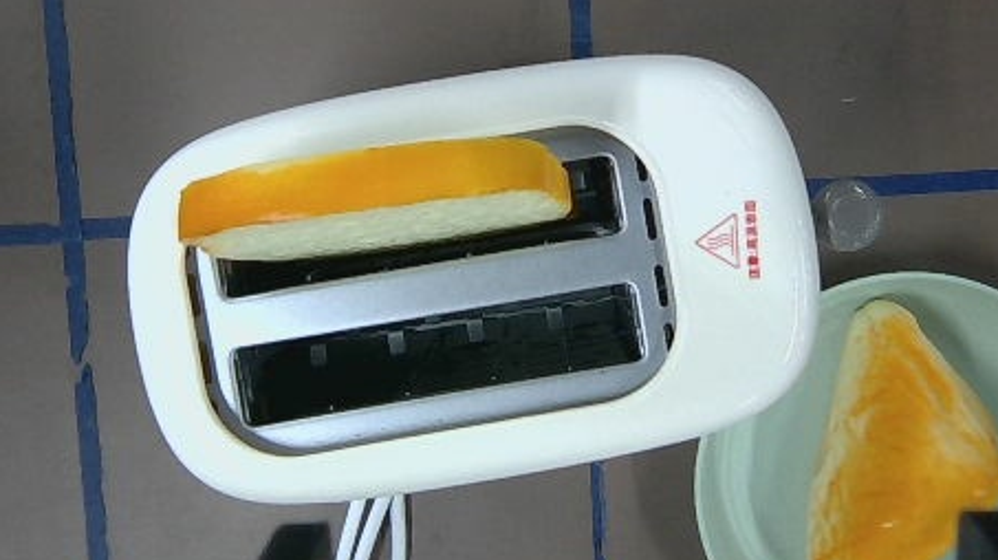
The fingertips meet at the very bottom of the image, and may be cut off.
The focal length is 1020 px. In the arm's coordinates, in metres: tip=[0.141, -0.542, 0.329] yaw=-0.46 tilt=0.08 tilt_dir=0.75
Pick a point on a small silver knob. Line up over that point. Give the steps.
Small silver knob: pixel (853, 214)
Where the gripper would land: (584, 325)
Gap right in the picture: about 0.093 m
Gap up in the picture: about 0.037 m
Picture right, in the arm's axes = (cos(yaw), sin(yaw)) = (cos(-0.46), sin(-0.46)) = (0.896, -0.444)
Picture up, in the arm's axes = (-sin(yaw), cos(yaw)) = (0.444, 0.896)
Move = gap right * picture right + gap up * picture up = 0.093 * (0.896, -0.444) + 0.037 * (0.444, 0.896) = (0.100, -0.008) m
Target = tip + move = (0.141, -0.542) + (0.100, -0.008) = (0.241, -0.550) m
Length of the move = sqrt(0.100^2 + (-0.008)^2) = 0.100 m
Lined up before the move (within 0.02 m)? 0.100 >= 0.02, so no
